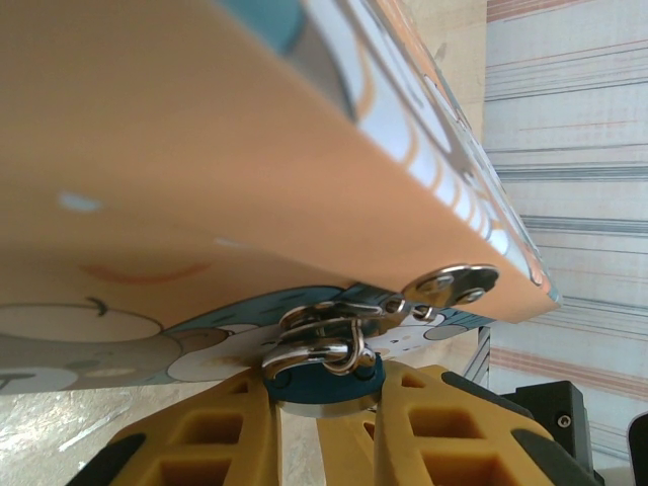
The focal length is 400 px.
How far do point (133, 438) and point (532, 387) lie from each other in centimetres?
15.9

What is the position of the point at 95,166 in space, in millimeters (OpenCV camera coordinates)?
(-20, -6, 34)

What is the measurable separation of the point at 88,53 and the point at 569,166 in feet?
2.054

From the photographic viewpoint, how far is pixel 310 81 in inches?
1.32

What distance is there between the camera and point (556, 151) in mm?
539

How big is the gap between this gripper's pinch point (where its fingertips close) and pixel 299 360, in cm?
2.3

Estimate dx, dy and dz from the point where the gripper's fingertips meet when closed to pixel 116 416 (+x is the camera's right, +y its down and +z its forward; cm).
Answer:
(-7.6, 3.1, 5.1)

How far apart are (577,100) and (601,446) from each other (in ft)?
1.673

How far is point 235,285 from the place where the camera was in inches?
2.20

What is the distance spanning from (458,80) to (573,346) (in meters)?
0.433

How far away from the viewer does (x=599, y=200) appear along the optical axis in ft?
1.714

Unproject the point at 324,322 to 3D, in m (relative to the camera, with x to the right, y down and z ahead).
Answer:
(0.001, 0.014, 0.070)

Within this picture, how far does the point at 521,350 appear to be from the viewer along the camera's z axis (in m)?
0.626

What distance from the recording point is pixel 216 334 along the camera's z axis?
73 millimetres

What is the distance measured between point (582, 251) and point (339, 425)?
0.560m

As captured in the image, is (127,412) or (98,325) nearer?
(98,325)

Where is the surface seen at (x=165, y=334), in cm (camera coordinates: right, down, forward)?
(-2.6, 1.6, 6.7)

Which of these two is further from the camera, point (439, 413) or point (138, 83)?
point (439, 413)

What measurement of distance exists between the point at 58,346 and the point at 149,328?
0.54 inches

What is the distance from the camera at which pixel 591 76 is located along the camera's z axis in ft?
1.636

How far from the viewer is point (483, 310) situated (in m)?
0.091

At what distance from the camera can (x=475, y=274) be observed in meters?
0.067

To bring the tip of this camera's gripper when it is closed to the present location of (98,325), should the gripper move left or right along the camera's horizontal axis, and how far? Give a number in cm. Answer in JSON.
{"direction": "left", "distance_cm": 3.4}

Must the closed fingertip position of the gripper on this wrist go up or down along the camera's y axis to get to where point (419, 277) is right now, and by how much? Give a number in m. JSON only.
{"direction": "up", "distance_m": 0.028}

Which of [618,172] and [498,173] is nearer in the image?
[618,172]

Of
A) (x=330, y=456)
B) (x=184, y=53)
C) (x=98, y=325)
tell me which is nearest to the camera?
(x=184, y=53)

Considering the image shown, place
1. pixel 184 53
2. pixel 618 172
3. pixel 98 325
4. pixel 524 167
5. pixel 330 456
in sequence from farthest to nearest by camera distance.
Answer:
1. pixel 524 167
2. pixel 618 172
3. pixel 330 456
4. pixel 98 325
5. pixel 184 53
